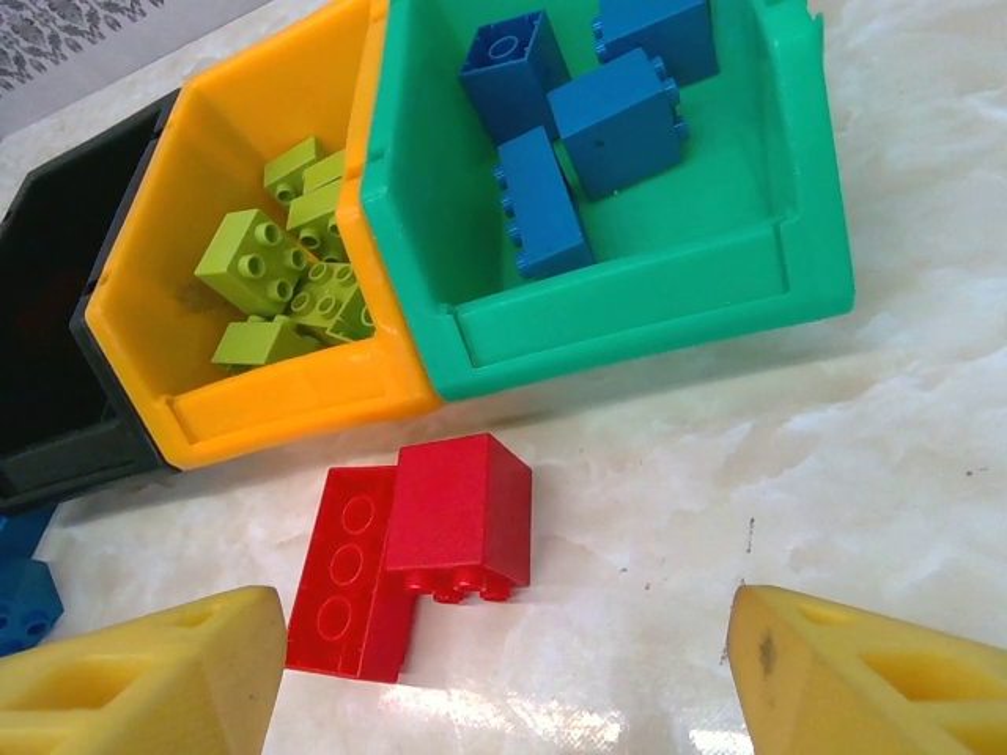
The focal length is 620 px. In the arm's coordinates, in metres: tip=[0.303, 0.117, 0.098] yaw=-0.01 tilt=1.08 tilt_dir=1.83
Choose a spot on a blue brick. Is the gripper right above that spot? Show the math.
Blue brick: at (515, 63)
Where the gripper would land: (658, 680)
Offset right in the picture: about -0.011 m
Offset up in the picture: about 0.211 m
Picture right, in the arm's axes = (cos(yaw), sin(yaw)) = (cos(-0.01), sin(-0.01)) = (1.000, -0.010)
Picture up, in the arm's axes = (-sin(yaw), cos(yaw)) = (0.010, 1.000)
Move = offset right * picture right + offset up * picture up = -0.011 * (1.000, -0.010) + 0.211 * (0.010, 1.000) = (-0.009, 0.211) m
Target = tip + move = (0.303, 0.117) + (-0.009, 0.211) = (0.294, 0.328) m
Length of the move = sqrt((-0.009)^2 + 0.211^2) = 0.211 m
Lined up (within 0.02 m)? 0.211 >= 0.02, so no
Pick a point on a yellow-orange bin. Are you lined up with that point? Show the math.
Yellow-orange bin: at (306, 82)
Where the gripper would land: (658, 680)
Offset right in the picture: about -0.108 m
Offset up in the picture: about 0.246 m
Picture right, in the arm's axes = (cos(yaw), sin(yaw)) = (cos(-0.01), sin(-0.01)) = (1.000, -0.010)
Picture up, in the arm's axes = (-sin(yaw), cos(yaw)) = (0.010, 1.000)
Move = offset right * picture right + offset up * picture up = -0.108 * (1.000, -0.010) + 0.246 * (0.010, 1.000) = (-0.106, 0.247) m
Target = tip + move = (0.303, 0.117) + (-0.106, 0.247) = (0.197, 0.364) m
Length of the move = sqrt((-0.106)^2 + 0.247^2) = 0.269 m
Lined up (within 0.02 m)? 0.269 >= 0.02, so no
